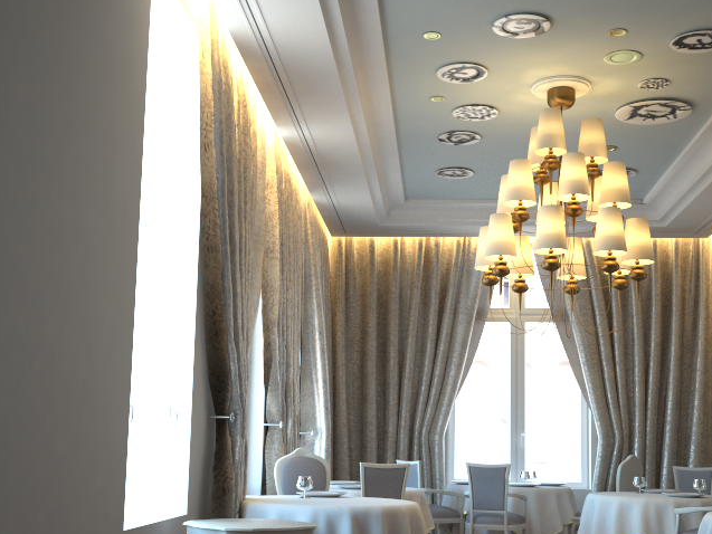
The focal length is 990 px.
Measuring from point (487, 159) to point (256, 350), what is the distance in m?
3.23

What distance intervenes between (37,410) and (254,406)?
548 centimetres

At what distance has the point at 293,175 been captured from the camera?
10.6 m

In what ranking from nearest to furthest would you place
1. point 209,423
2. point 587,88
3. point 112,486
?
point 112,486
point 209,423
point 587,88

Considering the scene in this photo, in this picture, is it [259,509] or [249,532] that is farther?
[259,509]

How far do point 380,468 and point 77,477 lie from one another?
15.0 ft

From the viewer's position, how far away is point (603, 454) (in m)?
12.5

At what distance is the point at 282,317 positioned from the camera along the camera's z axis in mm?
9594

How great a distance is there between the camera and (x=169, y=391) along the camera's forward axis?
6772 millimetres

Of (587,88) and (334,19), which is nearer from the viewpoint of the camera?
(334,19)

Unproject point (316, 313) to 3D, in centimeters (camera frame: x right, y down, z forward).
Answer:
(-46, 55, 1162)

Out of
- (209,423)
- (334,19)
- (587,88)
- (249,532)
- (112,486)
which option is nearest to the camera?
(112,486)

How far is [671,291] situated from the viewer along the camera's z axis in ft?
43.1

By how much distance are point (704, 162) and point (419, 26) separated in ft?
13.9

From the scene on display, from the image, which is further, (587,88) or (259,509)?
(587,88)

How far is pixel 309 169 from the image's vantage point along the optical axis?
10229 mm

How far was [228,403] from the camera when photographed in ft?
23.6

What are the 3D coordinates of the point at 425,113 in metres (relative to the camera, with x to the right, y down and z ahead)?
(0.64, -1.42, 9.25)

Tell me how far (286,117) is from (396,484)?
340 centimetres

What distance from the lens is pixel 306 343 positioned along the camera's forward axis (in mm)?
11755

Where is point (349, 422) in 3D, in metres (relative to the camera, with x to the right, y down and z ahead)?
(-0.09, 2.08, 13.16)

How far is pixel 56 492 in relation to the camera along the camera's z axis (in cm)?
435

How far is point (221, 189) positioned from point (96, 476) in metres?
2.72
